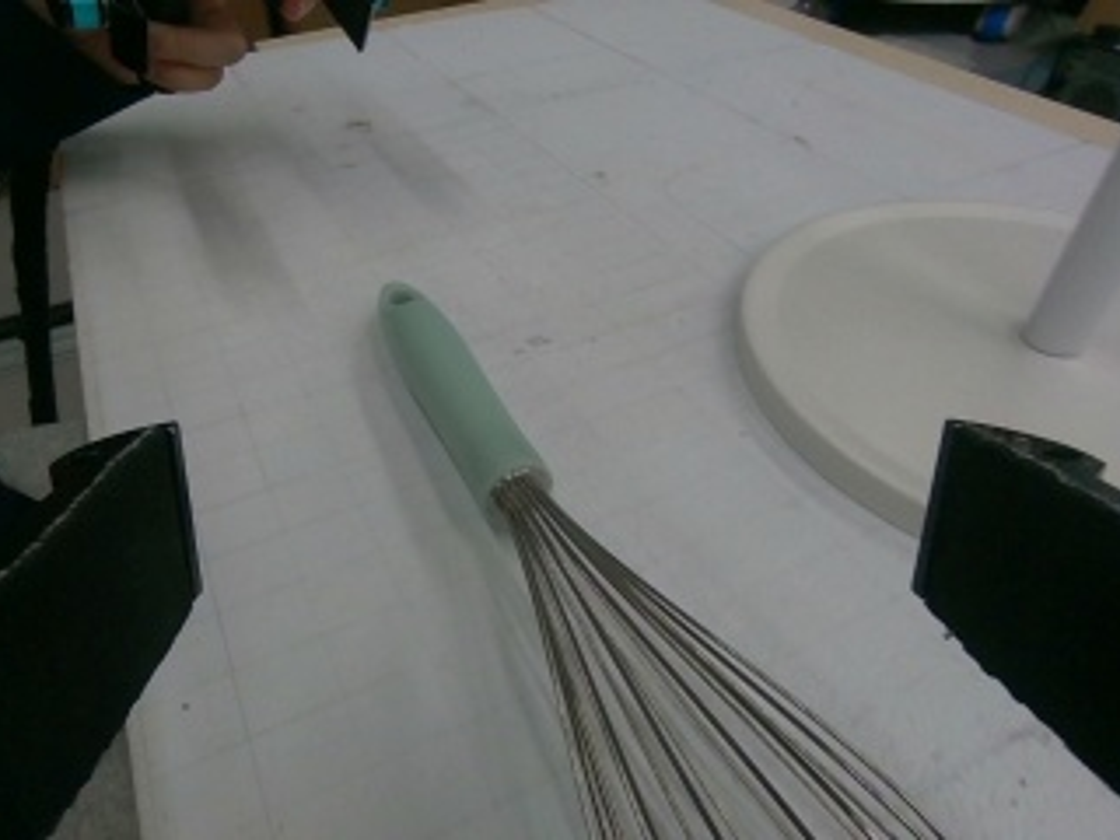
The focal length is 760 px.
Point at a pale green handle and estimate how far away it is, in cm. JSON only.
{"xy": [491, 449], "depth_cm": 21.2}
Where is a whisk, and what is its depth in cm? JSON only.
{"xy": [705, 761], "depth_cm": 17.3}
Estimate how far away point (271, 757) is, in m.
0.179
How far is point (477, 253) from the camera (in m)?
0.342
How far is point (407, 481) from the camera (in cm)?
24.1
